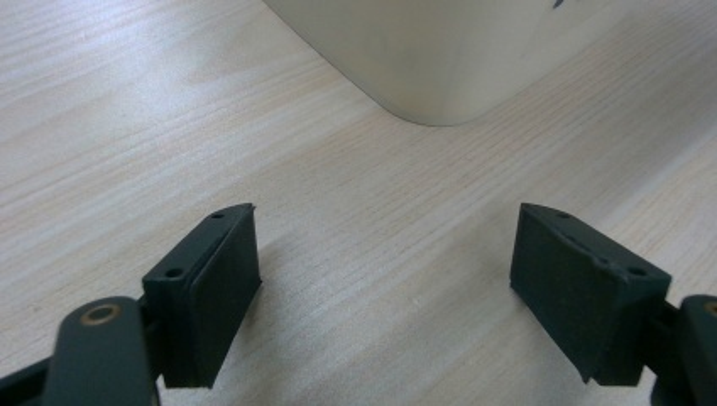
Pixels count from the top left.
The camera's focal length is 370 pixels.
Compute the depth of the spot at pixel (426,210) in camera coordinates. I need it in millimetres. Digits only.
118
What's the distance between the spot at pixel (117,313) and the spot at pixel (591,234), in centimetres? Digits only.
8.9
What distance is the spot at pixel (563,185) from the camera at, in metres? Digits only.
0.123
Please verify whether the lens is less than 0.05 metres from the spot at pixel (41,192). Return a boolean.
false
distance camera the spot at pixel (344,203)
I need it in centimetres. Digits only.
11.9
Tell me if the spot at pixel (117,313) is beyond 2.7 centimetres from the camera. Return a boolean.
true
